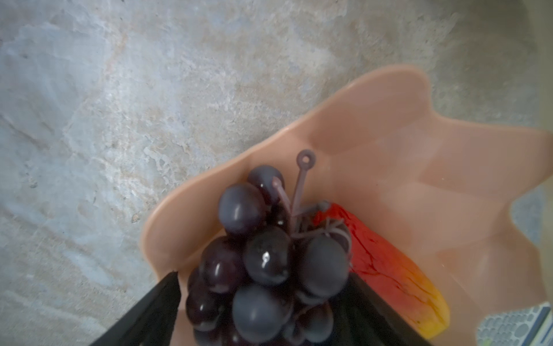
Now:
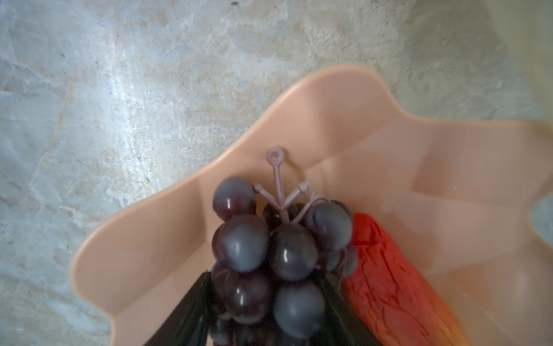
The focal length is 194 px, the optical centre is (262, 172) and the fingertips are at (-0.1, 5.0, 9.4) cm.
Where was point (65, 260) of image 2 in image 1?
[90, 212]
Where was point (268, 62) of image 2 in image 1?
[320, 54]
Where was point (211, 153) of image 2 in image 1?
[253, 130]
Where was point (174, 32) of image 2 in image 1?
[240, 3]
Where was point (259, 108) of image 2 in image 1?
[304, 96]
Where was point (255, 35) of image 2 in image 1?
[314, 25]
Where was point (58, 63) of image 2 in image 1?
[115, 7]
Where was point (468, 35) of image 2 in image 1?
[486, 67]
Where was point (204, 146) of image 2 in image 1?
[247, 122]
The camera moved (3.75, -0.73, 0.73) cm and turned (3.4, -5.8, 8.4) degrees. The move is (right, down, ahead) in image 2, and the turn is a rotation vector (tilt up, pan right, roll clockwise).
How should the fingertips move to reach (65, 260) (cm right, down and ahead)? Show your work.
Match in image 1: (90, 212)
Lens distortion: small
Without the rotation = (90, 212) rotated by (-3.4, 5.8, -8.4) degrees = (128, 243)
Shift in x = 128 − 65 = 63 px
Pixels from centre = 128 − 262 = -134 px
Depth = (focal length × move right − pixels from centre × move ahead) ÷ shift = (194 × 3.75 − (-134) × 0.73) ÷ 63 = (727.5 − (-97.82)) ÷ 63 = 825.32 ÷ 63 = 13.1 cm
Right of the camera ≈ -13.3 cm
Down from the camera ≈ 5.5 cm
From the fingertips = (right, down, depth) − fingertips = (-13.3, 5.5, 13.1) − (-0.1, 5.0, 9.4) = (-13.2, 0.5, 3.7) cm
Between the fingers? no
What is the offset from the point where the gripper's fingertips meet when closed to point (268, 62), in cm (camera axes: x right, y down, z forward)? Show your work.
Match in image 1: (320, 54)
Lens distortion: small
Without the rotation = (320, 54) rotated by (-3.4, 5.8, -8.4) degrees = (322, 57)
Shift in x = 322 − 268 = 54 px
Pixels from centre = 322 − 262 = 60 px
Depth = (focal length × move right − pixels from centre × move ahead) ÷ shift = (194 × 3.75 − 60 × 0.73) ÷ 54 = (727.5 − 43.8) ÷ 54 = 683.7 ÷ 54 = 12.7 cm
Right of the camera ≈ 0.4 cm
Down from the camera ≈ -6.8 cm
From the fingertips = (right, down, depth) − fingertips = (0.4, -6.8, 12.7) − (-0.1, 5.0, 9.4) = (0.5, -11.8, 3.3) cm
Between the fingers? no
